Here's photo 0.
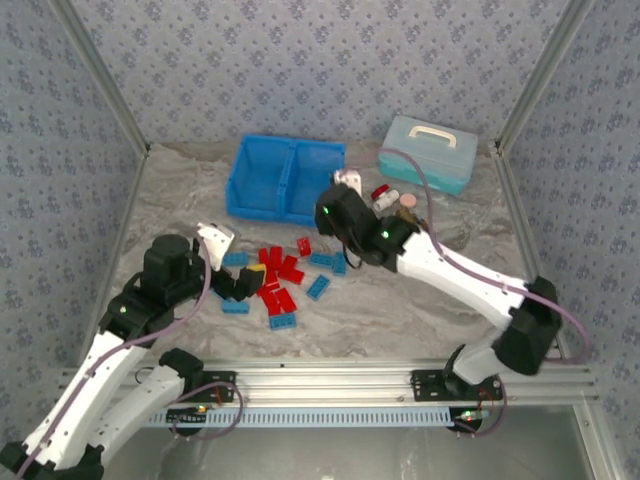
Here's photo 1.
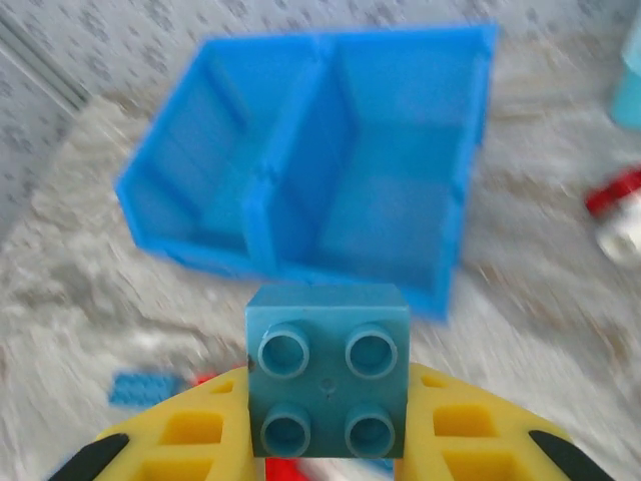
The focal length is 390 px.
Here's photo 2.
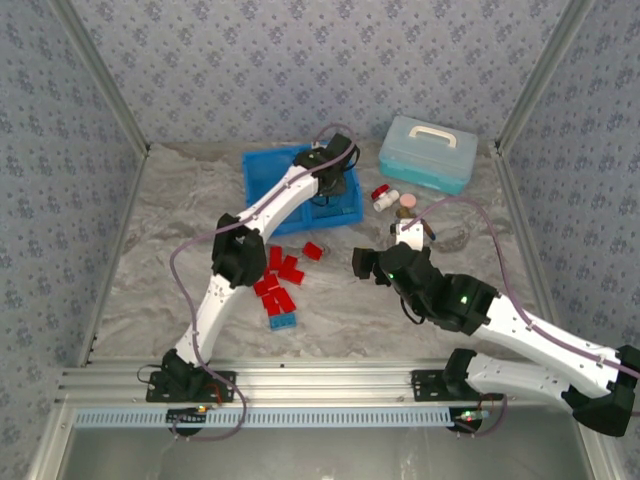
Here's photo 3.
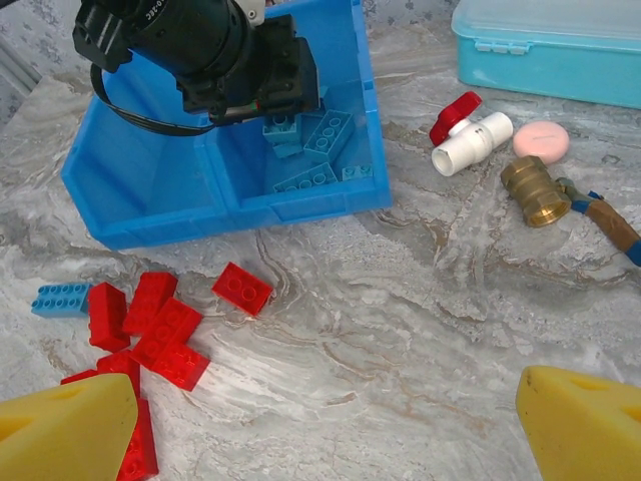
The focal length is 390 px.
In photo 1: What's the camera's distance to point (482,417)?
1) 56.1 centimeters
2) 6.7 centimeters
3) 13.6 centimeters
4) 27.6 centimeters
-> 2) 6.7 centimeters
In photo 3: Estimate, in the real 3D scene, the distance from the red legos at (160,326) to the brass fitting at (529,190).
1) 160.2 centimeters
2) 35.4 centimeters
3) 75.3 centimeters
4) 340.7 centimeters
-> 2) 35.4 centimeters
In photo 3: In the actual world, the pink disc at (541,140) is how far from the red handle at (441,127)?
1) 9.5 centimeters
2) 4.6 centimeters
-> 1) 9.5 centimeters
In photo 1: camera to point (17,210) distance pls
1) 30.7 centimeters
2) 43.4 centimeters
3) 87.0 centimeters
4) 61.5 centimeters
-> 4) 61.5 centimeters
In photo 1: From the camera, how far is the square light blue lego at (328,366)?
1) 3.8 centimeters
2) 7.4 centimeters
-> 2) 7.4 centimeters
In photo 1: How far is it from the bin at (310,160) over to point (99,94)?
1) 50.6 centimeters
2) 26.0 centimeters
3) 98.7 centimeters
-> 1) 50.6 centimeters
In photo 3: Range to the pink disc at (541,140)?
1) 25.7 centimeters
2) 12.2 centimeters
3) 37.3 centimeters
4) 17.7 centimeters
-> 3) 37.3 centimeters
